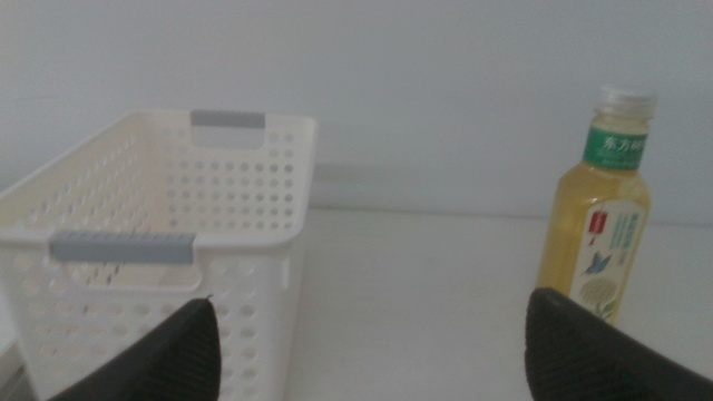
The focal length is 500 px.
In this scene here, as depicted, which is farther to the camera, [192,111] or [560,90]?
[560,90]

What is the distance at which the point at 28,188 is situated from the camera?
326 millimetres

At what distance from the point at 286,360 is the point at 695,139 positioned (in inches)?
21.82

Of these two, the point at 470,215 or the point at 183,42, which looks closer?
the point at 183,42

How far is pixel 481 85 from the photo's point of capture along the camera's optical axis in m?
0.589

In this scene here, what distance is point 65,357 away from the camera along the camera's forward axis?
0.316 metres

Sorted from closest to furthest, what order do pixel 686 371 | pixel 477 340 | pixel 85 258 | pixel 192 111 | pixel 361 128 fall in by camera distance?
pixel 686 371 → pixel 85 258 → pixel 477 340 → pixel 192 111 → pixel 361 128

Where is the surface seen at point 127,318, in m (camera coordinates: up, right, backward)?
(-0.069, -0.142, -0.306)

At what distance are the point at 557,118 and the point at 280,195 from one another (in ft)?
1.117

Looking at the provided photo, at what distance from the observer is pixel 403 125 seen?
61.3 cm

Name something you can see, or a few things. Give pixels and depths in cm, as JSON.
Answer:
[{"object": "dustbin", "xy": [246, 189], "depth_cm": 54.2}]

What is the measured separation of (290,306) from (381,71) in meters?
0.344

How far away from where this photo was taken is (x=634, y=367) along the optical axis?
0.080 metres

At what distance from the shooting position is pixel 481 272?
52.7cm

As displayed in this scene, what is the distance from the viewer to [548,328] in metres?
0.105

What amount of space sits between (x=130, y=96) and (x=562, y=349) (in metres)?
0.610

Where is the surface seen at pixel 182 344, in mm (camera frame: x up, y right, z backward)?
(-27, -34, -95)

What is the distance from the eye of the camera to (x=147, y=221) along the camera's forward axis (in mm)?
514
